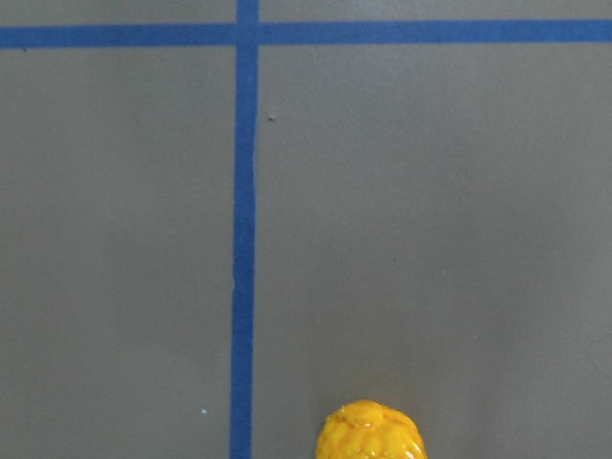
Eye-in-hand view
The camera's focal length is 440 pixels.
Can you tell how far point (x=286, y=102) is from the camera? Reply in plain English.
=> The camera is separated from point (x=286, y=102) by 19.9 centimeters.
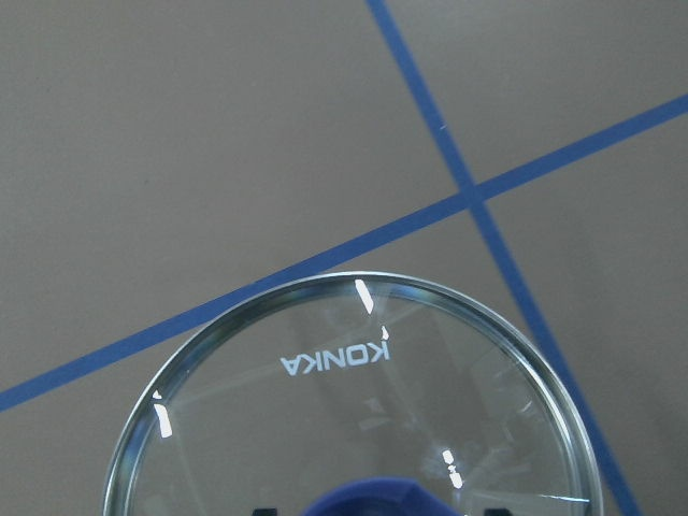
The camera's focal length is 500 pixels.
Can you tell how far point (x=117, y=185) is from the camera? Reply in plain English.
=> The camera is separated from point (x=117, y=185) by 29.0 centimeters.
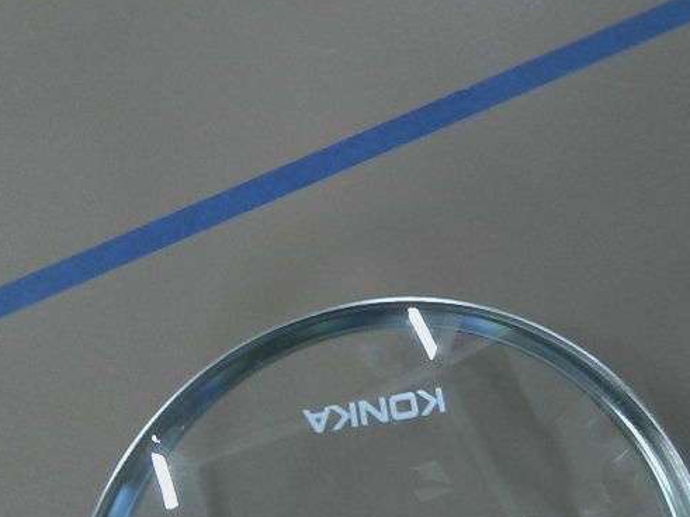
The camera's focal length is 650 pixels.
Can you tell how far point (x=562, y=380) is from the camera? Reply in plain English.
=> The camera is separated from point (x=562, y=380) by 20.3 centimeters.
